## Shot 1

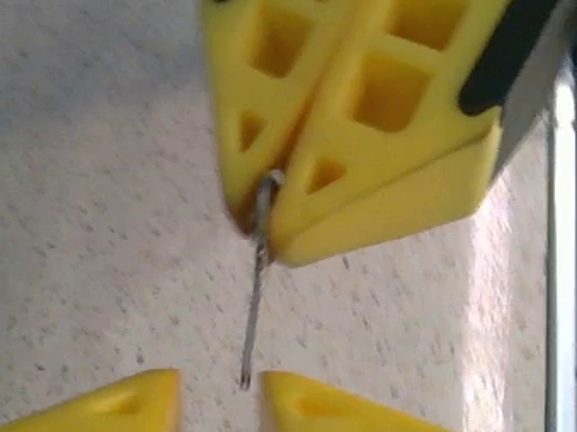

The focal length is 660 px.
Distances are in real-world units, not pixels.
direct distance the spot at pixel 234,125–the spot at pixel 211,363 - 235mm.
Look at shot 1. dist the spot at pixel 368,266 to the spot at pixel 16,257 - 177mm.
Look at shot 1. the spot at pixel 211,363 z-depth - 320mm.
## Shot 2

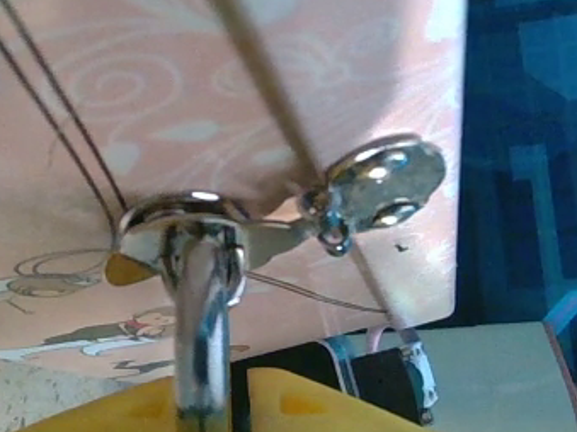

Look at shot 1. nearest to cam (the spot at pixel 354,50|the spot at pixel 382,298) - The spot at pixel 354,50.
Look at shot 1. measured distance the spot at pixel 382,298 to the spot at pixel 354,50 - 249mm.
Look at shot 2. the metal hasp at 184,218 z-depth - 76mm.
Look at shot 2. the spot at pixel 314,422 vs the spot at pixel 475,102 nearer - The spot at pixel 314,422.
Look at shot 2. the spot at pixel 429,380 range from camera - 226mm.
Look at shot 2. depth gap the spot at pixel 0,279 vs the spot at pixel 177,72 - 46mm.
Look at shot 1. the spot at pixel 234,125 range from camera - 102mm.
